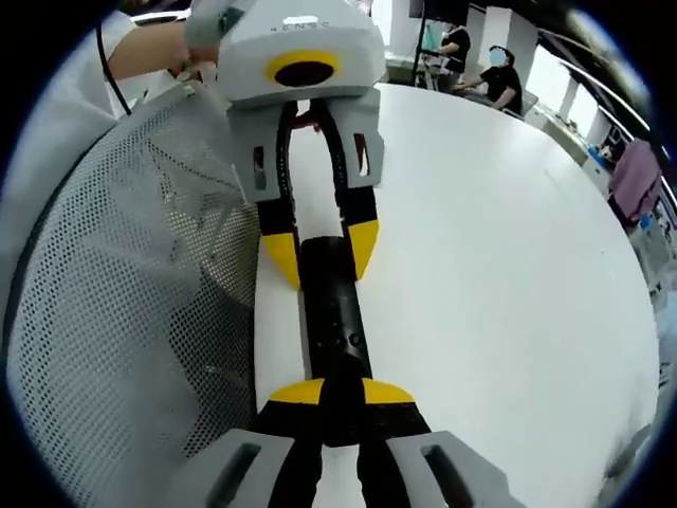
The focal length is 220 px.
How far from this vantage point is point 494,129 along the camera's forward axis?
387 millimetres

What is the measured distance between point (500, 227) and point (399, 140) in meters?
0.197

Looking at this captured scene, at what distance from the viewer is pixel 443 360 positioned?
0.141 meters

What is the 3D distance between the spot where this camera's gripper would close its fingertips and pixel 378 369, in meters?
0.023

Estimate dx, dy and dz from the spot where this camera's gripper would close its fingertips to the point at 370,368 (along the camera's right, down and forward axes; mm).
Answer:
(9, 9, 8)

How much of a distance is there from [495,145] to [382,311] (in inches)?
17.67

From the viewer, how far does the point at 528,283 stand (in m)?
0.171

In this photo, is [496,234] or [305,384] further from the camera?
[496,234]

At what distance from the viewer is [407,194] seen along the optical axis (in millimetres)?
226

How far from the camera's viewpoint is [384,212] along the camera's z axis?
0.212 metres

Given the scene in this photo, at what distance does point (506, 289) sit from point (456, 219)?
0.089 m

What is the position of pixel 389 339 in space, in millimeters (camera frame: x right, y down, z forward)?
(36, 49, 151)

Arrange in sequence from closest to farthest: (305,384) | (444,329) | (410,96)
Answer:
(305,384) < (444,329) < (410,96)

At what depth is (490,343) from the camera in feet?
0.475

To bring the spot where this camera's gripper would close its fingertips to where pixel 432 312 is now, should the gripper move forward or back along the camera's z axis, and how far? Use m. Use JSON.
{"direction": "forward", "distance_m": 0.033}

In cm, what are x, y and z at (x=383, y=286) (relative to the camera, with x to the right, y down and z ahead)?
(3.4, 1.2, 17.2)

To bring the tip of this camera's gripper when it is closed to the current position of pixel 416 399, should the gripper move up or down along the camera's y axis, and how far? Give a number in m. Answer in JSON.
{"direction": "down", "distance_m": 0.033}

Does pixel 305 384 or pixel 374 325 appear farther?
pixel 374 325

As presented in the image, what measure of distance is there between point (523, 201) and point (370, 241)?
278mm

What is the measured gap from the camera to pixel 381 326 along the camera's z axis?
6.14 inches

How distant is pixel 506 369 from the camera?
13.2 cm

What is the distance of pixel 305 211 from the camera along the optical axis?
0.211 meters

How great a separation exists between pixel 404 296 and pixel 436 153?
9.54 inches

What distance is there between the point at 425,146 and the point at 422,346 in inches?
11.51

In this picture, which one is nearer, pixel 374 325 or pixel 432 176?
pixel 374 325

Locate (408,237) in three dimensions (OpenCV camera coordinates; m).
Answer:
(0.063, -0.030, 0.196)

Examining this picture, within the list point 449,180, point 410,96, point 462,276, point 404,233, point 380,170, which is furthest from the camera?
point 410,96
